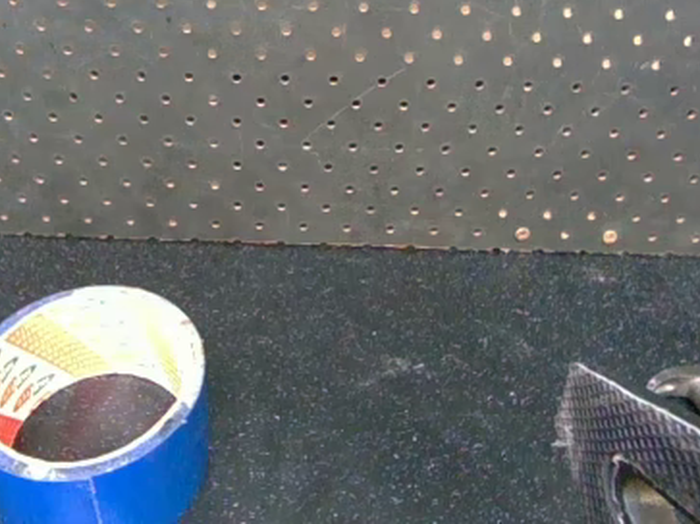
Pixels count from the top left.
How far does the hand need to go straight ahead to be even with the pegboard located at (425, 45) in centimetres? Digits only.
24.5
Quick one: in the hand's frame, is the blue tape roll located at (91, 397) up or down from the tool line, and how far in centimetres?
14.5 down
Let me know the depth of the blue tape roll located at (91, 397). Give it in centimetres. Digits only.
28.3
